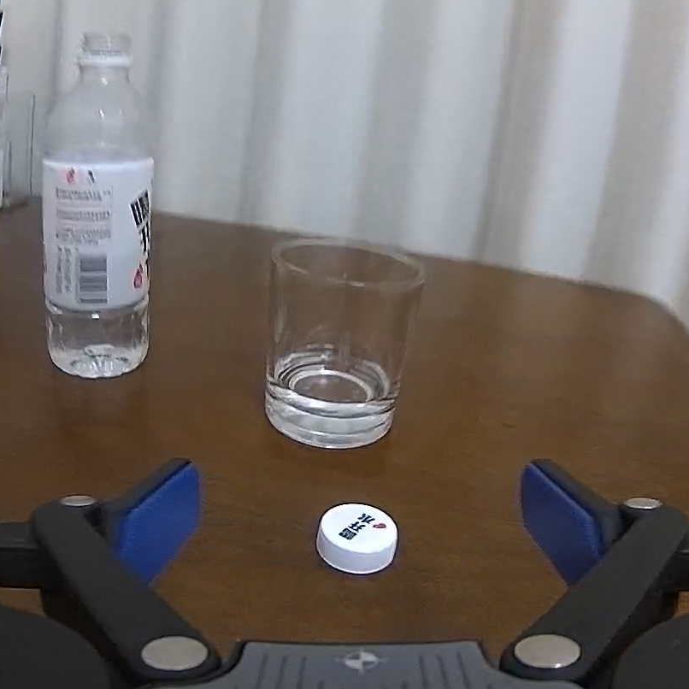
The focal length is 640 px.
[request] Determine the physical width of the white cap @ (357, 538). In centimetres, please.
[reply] ~3.0 cm
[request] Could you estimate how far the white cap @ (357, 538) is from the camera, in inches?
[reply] ~8.9 in
